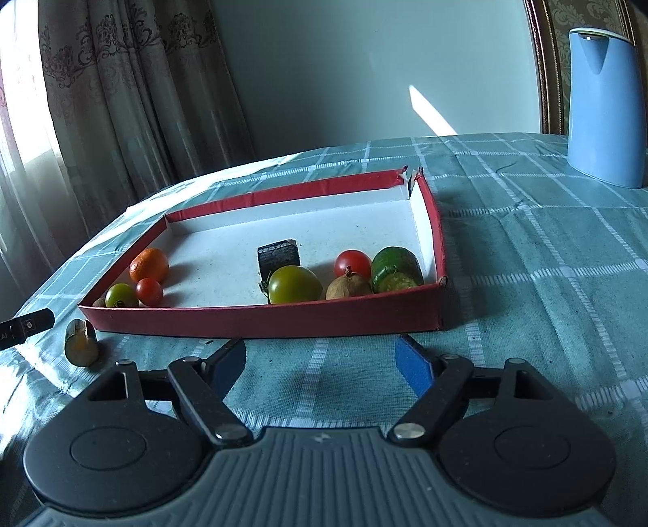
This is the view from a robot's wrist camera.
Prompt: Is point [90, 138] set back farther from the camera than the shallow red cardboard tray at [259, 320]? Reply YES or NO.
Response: YES

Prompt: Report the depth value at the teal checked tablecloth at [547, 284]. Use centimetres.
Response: 16.5 centimeters

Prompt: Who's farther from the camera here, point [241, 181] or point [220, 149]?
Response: Point [220, 149]

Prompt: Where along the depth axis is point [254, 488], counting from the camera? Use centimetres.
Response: 4.1 centimeters

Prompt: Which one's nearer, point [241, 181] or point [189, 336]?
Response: Point [189, 336]

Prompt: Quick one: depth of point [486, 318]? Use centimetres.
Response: 16.1 centimeters

